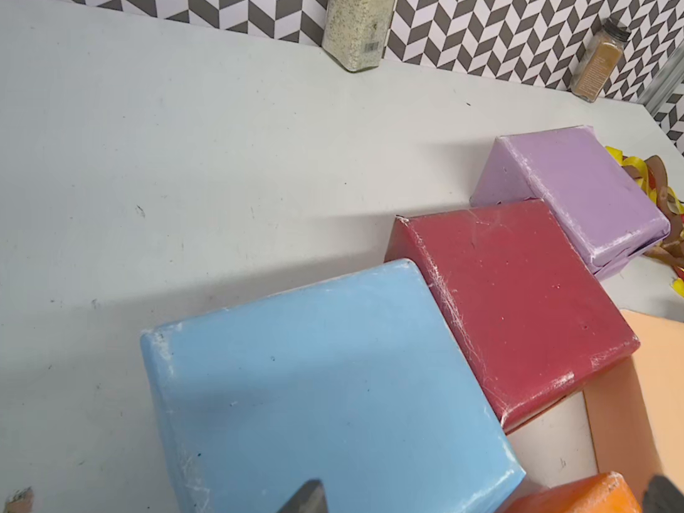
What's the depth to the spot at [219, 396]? The spot at [219, 396] has a depth from the camera of 0.202 m.
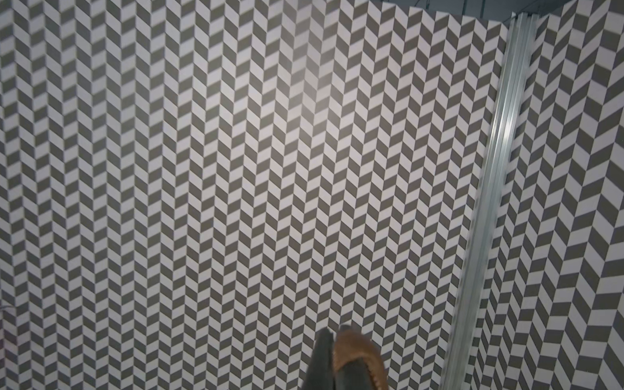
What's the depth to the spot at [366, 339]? The spot at [366, 339] has a depth from the camera of 0.079 m.
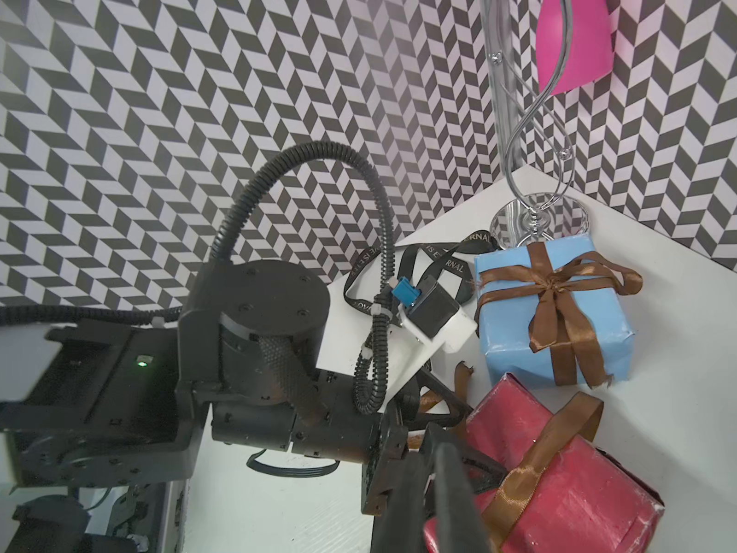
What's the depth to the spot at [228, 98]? The spot at [228, 98] has a depth from the camera of 0.425 m.
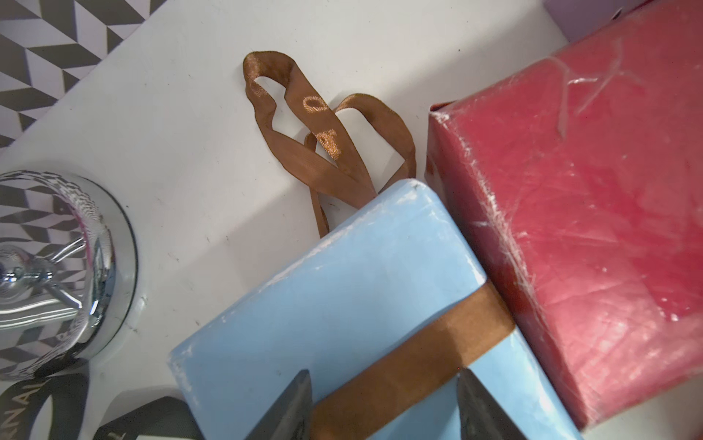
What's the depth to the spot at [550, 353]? The spot at [550, 353] has a depth from the camera of 0.092 m.
